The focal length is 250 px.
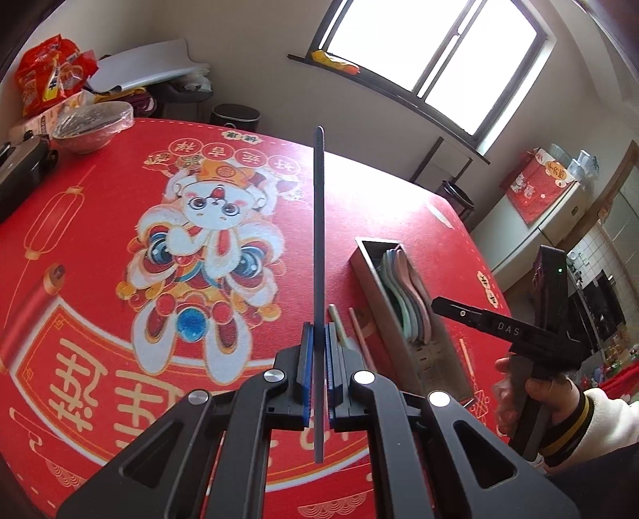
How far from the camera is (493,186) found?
1597mm

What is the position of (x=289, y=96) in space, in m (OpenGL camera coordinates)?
(-0.144, 0.865, -1.038)

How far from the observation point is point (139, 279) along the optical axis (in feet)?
0.75

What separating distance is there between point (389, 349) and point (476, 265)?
1.481ft

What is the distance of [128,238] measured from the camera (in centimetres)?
25.0

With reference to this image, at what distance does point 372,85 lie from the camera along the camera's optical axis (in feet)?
3.31

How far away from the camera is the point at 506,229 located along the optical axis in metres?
1.47

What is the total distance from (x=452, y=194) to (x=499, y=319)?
1336 millimetres

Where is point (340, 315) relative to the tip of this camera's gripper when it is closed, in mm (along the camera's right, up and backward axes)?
(29, -28, -179)

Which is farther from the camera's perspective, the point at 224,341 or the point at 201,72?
the point at 201,72

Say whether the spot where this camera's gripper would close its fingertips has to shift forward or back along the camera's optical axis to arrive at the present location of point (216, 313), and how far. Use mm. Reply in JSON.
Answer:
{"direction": "forward", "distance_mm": 117}

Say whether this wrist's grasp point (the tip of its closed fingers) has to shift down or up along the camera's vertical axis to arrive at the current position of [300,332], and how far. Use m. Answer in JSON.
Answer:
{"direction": "down", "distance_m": 0.041}

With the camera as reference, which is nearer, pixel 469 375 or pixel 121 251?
pixel 121 251

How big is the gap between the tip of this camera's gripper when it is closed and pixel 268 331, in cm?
14.5

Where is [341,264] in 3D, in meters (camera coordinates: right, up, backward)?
(0.036, 0.002, -0.369)

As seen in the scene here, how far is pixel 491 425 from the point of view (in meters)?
0.27

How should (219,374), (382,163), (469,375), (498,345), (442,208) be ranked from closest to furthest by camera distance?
(219,374) < (469,375) < (498,345) < (442,208) < (382,163)

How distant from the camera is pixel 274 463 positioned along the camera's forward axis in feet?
0.56

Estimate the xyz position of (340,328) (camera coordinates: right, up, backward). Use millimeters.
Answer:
(28, -76, -290)

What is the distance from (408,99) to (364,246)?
1.35 metres

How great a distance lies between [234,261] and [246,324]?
0.09 meters

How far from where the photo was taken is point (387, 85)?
110.1 centimetres

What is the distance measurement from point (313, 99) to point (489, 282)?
1152 millimetres

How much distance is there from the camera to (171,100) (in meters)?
0.69

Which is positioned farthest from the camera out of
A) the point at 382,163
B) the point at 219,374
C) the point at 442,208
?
the point at 382,163

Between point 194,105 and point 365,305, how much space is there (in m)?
1.21
